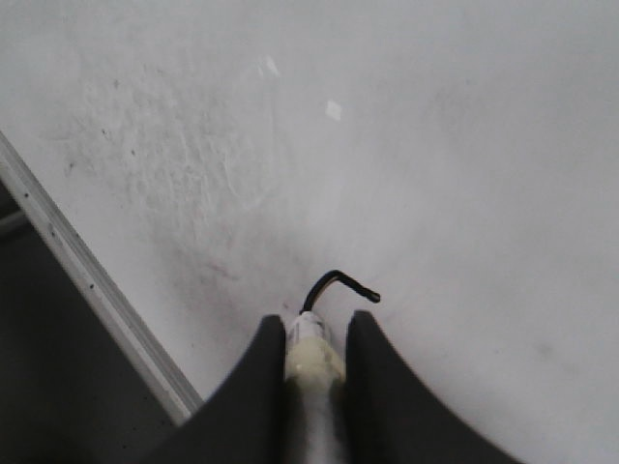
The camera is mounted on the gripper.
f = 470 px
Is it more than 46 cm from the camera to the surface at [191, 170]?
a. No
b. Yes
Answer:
a
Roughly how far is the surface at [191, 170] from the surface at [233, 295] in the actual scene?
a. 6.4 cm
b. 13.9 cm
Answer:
a
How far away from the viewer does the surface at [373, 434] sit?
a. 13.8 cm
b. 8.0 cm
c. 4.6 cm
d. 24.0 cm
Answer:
b
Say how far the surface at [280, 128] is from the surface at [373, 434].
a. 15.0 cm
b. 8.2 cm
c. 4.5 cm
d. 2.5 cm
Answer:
a
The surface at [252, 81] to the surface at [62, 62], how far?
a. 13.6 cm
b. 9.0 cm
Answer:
a
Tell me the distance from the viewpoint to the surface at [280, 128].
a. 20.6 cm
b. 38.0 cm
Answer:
a
